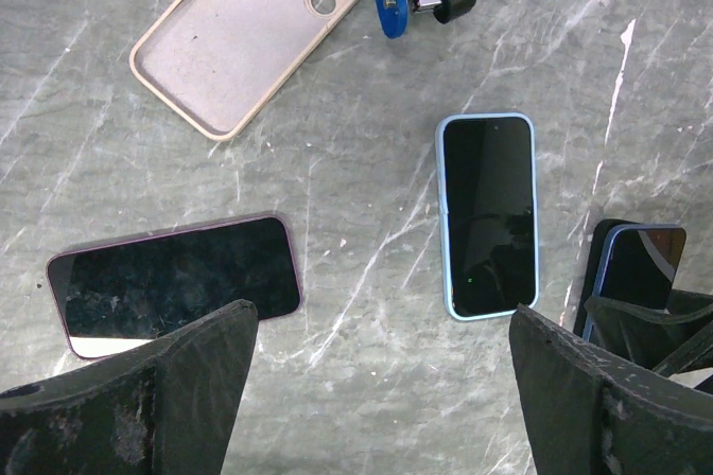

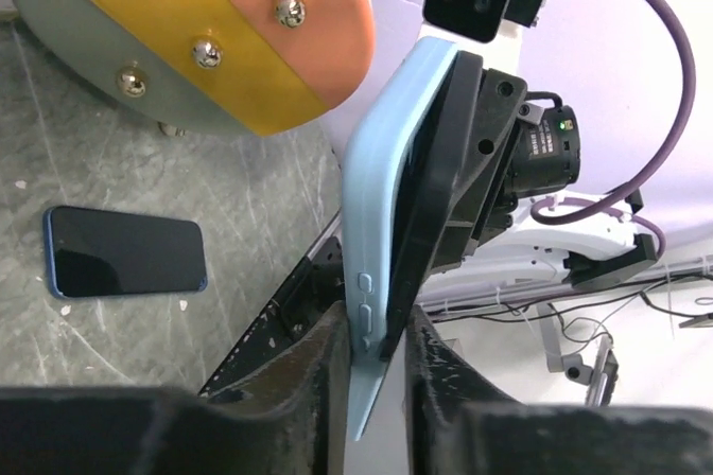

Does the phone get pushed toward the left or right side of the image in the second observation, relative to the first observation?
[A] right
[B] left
[B] left
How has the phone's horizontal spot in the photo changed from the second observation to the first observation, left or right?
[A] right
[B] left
[A] right
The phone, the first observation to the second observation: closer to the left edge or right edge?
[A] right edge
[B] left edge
[B] left edge
